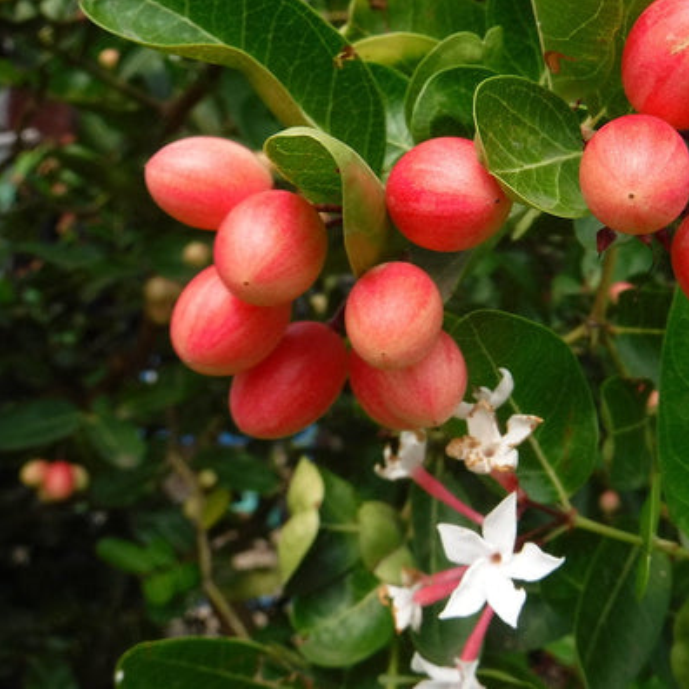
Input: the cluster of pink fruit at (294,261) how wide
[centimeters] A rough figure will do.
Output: 4 centimeters
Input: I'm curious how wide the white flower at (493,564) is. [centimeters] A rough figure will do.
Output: 2 centimeters
